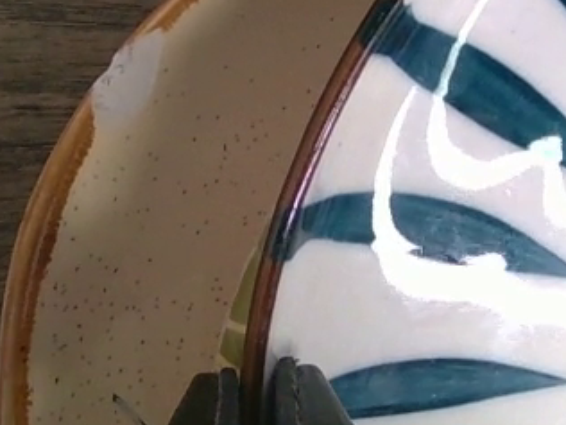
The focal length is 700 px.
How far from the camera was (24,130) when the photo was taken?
11.9 cm

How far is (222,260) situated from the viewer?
126mm

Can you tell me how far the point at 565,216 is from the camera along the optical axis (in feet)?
0.342

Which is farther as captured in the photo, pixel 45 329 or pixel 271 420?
pixel 45 329

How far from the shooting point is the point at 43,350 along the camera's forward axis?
117mm

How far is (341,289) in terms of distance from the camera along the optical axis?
0.095m

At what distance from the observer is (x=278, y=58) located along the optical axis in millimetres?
128

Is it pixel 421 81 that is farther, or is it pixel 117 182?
pixel 117 182

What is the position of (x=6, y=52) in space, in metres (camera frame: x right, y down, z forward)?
(-0.048, -0.028, 0.117)

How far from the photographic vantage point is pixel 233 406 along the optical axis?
0.083m

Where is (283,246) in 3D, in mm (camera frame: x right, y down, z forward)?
(0, 4, 91)

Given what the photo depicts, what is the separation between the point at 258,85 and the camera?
0.127 metres

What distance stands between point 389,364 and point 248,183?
44 millimetres

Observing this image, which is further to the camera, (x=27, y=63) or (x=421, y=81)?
(x=27, y=63)

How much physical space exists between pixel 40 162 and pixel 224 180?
3.2cm

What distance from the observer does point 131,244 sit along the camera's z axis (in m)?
0.121

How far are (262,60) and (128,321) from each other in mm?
52

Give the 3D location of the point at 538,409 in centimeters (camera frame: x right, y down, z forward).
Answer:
(3.8, 2.9, 10.9)

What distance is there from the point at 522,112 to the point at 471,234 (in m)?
0.018

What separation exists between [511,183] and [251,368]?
0.146ft
